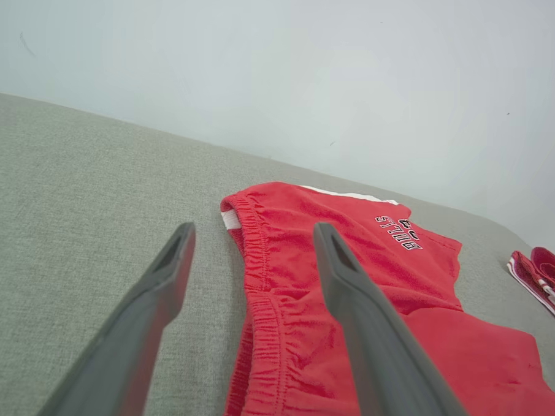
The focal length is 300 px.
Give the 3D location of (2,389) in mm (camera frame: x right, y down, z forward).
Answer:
(-127, 85, 124)

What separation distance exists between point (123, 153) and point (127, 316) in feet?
0.92

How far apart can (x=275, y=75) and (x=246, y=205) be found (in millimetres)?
382

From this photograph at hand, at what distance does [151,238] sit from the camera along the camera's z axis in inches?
8.71

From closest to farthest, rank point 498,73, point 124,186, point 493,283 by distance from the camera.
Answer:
1. point 124,186
2. point 493,283
3. point 498,73

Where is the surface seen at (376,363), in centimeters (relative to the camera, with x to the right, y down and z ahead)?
(2.0, 3.2, 6.4)

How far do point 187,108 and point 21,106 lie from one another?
0.877 feet

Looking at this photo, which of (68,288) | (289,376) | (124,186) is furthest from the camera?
(124,186)

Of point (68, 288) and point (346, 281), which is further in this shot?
point (68, 288)

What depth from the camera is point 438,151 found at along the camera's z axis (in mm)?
726

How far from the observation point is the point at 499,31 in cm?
59.1

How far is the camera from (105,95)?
491 mm

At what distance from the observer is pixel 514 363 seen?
249 mm

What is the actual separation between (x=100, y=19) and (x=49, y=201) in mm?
374

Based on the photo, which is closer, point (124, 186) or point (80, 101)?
point (124, 186)

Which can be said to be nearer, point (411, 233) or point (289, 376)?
point (289, 376)

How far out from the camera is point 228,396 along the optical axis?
6.33 inches

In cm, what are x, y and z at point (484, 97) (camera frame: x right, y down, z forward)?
(44.5, -23.8, 67.0)

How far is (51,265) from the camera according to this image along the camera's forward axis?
0.17 m

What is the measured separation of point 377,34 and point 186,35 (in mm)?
335

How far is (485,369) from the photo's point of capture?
0.24m

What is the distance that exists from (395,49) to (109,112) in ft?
1.75

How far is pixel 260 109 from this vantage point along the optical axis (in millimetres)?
571
